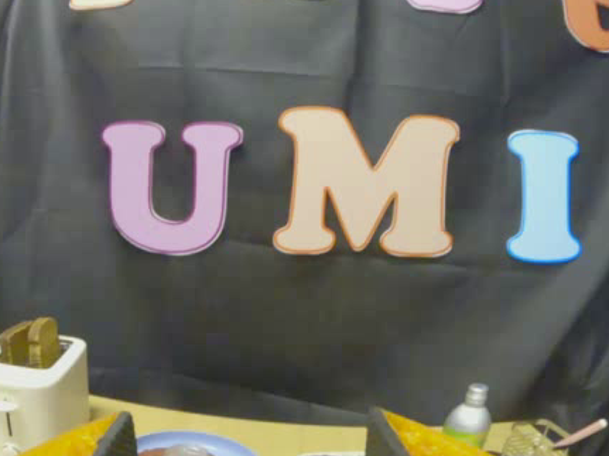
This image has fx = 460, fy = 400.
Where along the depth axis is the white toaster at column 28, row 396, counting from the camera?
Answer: Looks like 43.7 cm.
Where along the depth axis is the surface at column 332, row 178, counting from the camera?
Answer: Looks like 85.1 cm.
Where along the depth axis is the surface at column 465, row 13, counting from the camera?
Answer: Looks like 83.8 cm.
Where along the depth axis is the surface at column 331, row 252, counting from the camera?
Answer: Looks like 85.8 cm.
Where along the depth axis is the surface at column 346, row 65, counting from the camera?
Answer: Looks like 85.0 cm.
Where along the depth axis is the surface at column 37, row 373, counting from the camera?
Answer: Looks like 46.1 cm.
